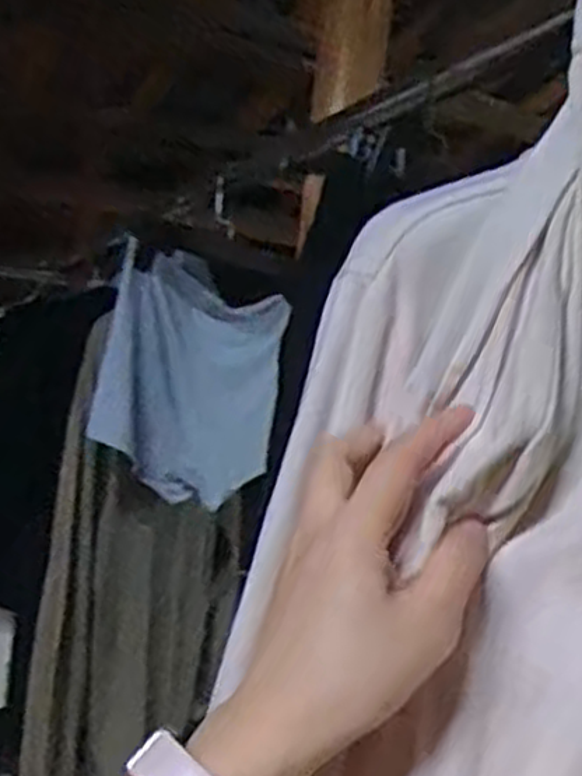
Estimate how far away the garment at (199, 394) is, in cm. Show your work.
Edges: (206, 270), (160, 498)
Actual span ≈ 28.2 cm
Apparent span = √((206 - 160)² + (498 - 270)²) = 233 px
Focal length ≈ 970 px
Distance = focal length × actual span / apparent span = 970 × 28.2 / 233 = 117.4 cm
